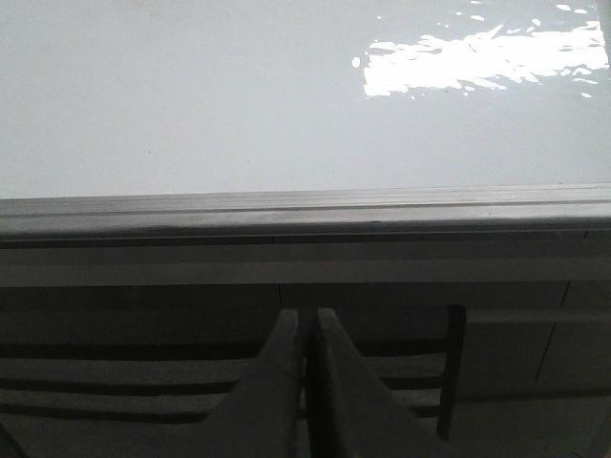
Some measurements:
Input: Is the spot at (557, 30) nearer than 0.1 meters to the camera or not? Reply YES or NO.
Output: NO
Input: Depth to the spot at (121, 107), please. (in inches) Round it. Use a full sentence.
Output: The spot at (121, 107) is at a depth of 10 inches.
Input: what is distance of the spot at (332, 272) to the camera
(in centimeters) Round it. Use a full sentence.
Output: The depth of the spot at (332, 272) is 27 centimeters.
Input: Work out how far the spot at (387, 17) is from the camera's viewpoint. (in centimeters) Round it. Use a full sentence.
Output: From the lens, the spot at (387, 17) is about 25 centimeters away.
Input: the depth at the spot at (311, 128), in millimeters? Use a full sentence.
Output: The estimated depth of the spot at (311, 128) from the camera is 251 millimeters.
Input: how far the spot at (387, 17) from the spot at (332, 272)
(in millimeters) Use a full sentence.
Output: Measured point to point, the spot at (387, 17) and the spot at (332, 272) are 142 millimeters apart.
